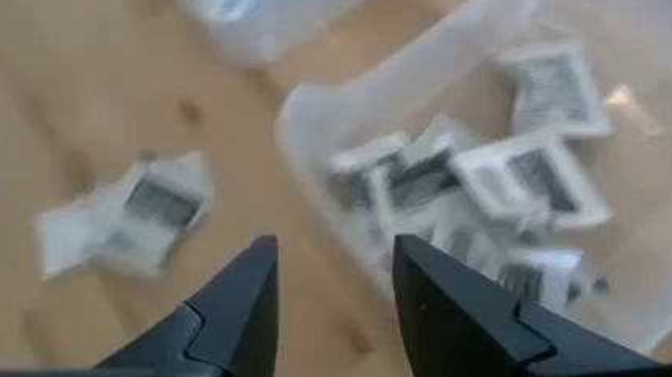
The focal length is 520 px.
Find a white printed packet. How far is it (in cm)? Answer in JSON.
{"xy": [558, 104], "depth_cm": 26.2}
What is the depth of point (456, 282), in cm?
8.3
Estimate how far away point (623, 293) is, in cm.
23.6
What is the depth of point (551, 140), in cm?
24.7
